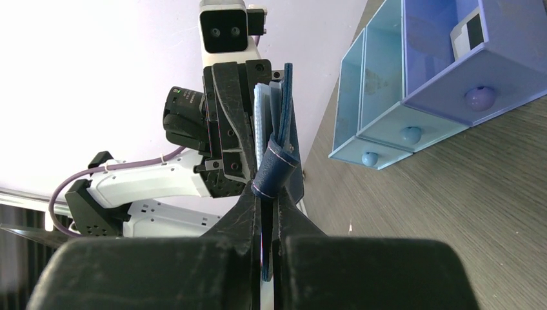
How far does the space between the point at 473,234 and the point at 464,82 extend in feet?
0.407

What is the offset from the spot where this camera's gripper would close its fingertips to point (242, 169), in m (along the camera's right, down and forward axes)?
(-0.023, -0.006, 0.080)

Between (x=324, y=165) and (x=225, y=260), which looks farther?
(x=324, y=165)

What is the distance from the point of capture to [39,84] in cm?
67.8

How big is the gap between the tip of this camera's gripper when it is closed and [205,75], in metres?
0.150

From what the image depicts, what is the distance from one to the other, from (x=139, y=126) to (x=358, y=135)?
2.066 feet

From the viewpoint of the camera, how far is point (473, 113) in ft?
0.779

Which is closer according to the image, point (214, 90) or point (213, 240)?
point (213, 240)

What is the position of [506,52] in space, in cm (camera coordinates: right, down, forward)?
(14.9, -6.6, 17.8)

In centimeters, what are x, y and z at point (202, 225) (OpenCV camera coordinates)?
(-13.1, 12.4, 50.0)

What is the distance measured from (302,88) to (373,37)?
37.0 centimetres

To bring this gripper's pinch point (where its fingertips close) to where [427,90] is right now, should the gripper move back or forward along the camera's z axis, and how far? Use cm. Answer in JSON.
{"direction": "forward", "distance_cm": 6.8}

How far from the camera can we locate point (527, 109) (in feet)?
0.694

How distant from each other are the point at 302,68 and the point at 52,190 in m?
0.793

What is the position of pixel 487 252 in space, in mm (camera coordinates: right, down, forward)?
(165, 75, 214)

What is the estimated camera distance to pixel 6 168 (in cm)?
77.0

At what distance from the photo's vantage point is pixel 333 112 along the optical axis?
625 mm

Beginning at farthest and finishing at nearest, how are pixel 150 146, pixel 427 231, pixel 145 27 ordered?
pixel 150 146, pixel 145 27, pixel 427 231

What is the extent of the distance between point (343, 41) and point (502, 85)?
1.729 feet

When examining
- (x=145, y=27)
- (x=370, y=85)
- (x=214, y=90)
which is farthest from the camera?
(x=145, y=27)

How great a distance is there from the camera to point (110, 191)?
411mm

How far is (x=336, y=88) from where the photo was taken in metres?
0.649

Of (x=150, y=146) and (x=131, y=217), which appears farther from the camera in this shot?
(x=150, y=146)

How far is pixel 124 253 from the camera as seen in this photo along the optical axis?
3.3 centimetres

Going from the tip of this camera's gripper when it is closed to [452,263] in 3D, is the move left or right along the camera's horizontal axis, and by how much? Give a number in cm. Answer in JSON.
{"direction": "right", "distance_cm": 2.4}

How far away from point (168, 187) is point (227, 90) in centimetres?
22.6

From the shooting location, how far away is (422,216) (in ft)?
0.948
